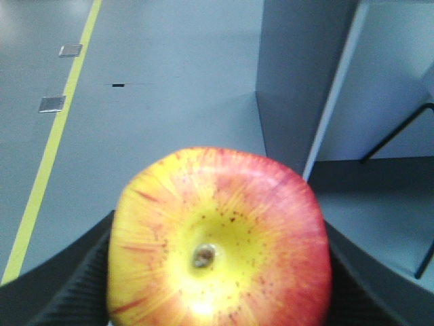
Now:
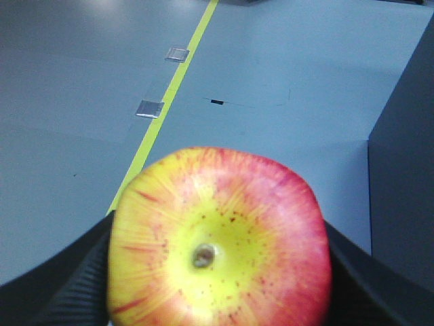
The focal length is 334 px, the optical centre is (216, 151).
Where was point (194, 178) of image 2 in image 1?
moved
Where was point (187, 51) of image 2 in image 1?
[80, 45]
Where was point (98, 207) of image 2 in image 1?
[17, 203]
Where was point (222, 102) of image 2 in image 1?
[123, 85]
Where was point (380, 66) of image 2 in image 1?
[257, 30]
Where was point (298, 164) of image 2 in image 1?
[201, 123]
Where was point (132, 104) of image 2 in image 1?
[33, 103]
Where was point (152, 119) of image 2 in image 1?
[56, 113]
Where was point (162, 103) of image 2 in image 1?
[64, 96]
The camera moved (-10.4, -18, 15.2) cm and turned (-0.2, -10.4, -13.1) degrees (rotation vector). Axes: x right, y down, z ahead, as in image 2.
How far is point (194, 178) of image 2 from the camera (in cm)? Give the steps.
In image 1: it moved, so can't triangulate
Depth by eye ≈ 10.4 cm
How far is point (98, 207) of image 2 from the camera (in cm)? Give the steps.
In image 1: (17, 203)
Lens distortion: small
Corrected for the turn = (17, 203) rotated by (0.2, 10.4, 13.1) degrees = (86, 161)
Shift in y = 161 − 207 = -46 px
Pixels from centre = 161 − 151 = 10 px
Depth = (focal length × move down − pixels from centre × move ahead) ÷ shift = (334 × (-18) − 10 × 15.2) ÷ (-46) = (-6012 − 152) ÷ (-46) = -6164 ÷ (-46) = 134.0 cm
